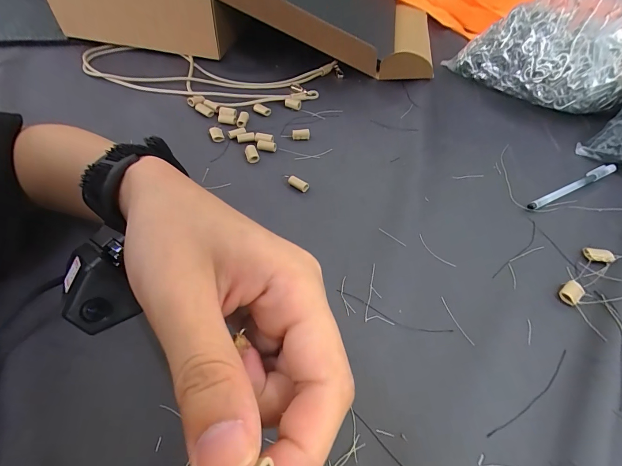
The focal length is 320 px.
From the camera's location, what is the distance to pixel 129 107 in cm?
45.7

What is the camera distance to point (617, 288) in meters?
0.262

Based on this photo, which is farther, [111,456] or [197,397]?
[111,456]

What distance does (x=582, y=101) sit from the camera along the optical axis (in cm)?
40.4

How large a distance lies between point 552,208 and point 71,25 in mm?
704

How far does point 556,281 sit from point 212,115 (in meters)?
0.405

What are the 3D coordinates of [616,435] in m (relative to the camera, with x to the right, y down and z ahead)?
(0.190, 0.126, 0.197)

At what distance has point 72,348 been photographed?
216mm

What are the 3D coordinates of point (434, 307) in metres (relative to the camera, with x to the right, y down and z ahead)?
(0.099, 0.060, 0.253)

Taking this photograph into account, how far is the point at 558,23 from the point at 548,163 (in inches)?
7.48

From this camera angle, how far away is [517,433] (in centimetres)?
20.0

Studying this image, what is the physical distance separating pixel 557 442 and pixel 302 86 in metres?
0.461

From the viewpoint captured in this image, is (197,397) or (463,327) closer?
(197,397)

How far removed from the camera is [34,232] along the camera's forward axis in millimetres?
231

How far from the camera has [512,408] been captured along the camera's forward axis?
0.210 m

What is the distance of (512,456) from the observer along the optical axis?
0.191 m

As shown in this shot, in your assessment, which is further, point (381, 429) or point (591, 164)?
point (591, 164)

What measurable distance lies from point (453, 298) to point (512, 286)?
0.057m

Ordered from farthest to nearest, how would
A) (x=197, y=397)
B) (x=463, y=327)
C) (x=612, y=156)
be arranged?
1. (x=612, y=156)
2. (x=463, y=327)
3. (x=197, y=397)

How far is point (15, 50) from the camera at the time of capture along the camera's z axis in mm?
453

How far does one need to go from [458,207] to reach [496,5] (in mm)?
564

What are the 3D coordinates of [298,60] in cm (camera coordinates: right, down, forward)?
(-1.9, -26.9, 49.1)

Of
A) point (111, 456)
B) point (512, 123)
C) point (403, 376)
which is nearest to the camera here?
point (111, 456)
